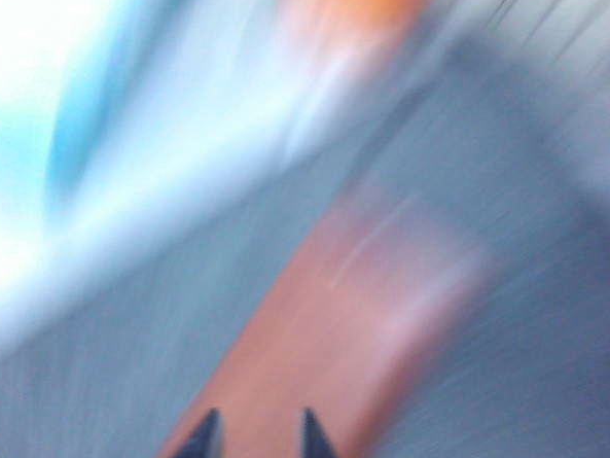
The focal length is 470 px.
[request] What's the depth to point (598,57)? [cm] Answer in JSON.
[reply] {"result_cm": 22.9}
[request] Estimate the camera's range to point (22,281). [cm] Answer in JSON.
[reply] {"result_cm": 27.4}
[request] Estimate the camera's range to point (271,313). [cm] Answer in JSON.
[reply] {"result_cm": 18.7}
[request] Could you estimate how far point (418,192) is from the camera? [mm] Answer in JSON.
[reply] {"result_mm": 219}
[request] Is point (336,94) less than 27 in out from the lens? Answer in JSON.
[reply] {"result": true}
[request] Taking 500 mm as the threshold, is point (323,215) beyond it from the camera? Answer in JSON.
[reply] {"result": false}
